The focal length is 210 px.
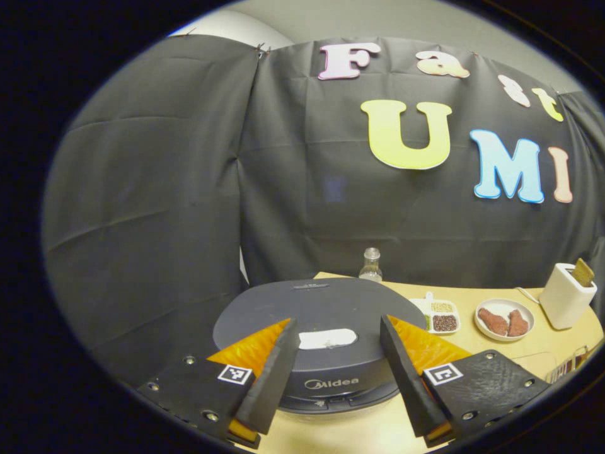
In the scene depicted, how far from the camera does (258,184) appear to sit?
84.1cm

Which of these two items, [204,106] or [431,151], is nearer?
[431,151]

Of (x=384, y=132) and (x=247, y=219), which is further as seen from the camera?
(x=247, y=219)

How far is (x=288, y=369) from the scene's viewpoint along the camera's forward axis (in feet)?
0.340

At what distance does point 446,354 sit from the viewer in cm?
7.0

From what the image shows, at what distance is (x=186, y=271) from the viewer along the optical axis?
0.655m

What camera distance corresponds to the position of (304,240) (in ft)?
2.698

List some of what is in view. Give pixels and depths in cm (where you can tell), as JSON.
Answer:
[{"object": "small bottle", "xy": [370, 265], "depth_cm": 48.9}, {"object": "dark grey rice cooker", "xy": [315, 309]}, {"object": "plate", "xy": [504, 320]}]

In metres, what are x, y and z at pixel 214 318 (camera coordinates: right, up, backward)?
(-0.401, -0.434, -0.729)

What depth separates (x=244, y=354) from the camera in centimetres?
9.8

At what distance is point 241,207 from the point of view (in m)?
0.867

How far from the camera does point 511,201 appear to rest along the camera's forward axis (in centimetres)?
44.4

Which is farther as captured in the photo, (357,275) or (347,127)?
(357,275)

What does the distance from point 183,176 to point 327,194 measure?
22.06 inches

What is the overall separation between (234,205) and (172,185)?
302 mm

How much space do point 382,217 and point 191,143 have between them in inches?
31.77

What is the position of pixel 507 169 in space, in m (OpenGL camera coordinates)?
(0.765, 0.266, -0.429)

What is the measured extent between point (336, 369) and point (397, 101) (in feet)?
2.861
